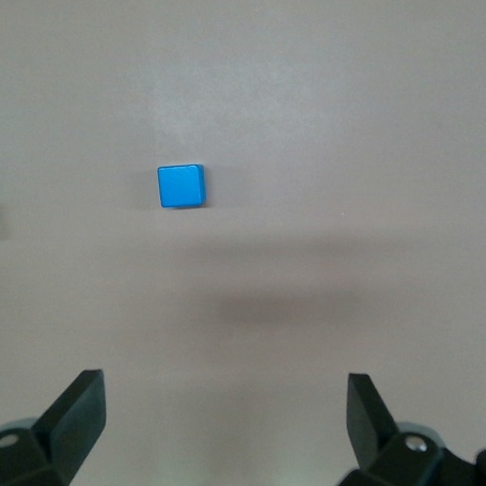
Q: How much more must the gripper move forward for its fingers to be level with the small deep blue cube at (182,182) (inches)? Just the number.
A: 13.9
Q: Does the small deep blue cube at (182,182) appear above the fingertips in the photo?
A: yes
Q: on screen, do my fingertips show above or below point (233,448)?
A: above
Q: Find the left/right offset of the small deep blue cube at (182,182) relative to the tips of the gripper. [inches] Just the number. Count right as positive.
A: -3.0
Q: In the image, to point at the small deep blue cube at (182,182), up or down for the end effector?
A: up
